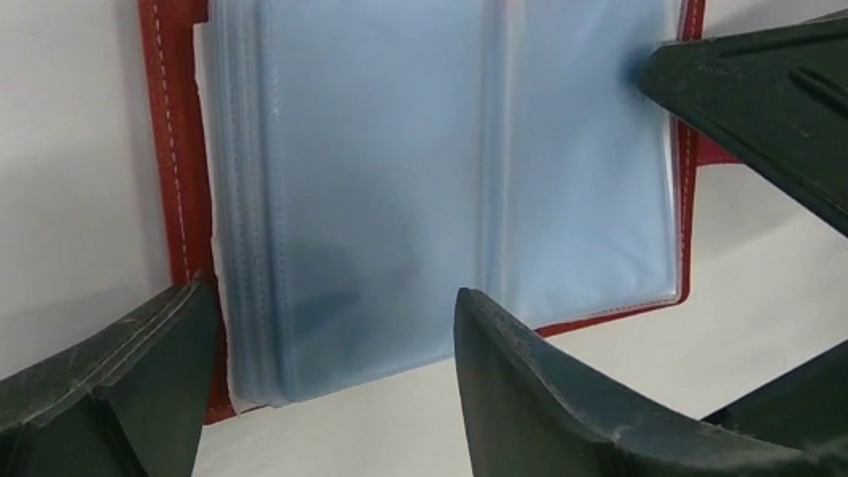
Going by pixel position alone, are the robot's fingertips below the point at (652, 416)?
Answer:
no
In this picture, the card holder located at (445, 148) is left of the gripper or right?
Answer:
right
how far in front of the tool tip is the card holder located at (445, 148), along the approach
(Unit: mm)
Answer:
about 37 millimetres
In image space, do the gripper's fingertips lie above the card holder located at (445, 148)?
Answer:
no
